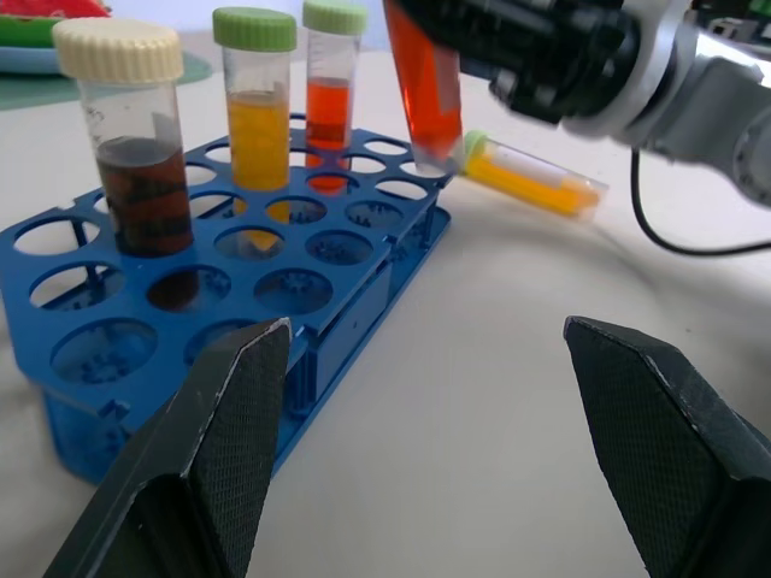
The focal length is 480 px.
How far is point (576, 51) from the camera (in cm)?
20.1
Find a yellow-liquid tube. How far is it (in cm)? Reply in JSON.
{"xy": [537, 178], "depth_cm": 36.0}
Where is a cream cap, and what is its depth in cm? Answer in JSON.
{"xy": [119, 52], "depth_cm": 13.3}
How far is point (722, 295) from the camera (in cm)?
29.7
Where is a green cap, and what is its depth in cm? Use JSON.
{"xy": [254, 30], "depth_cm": 18.8}
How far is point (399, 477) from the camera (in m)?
0.166
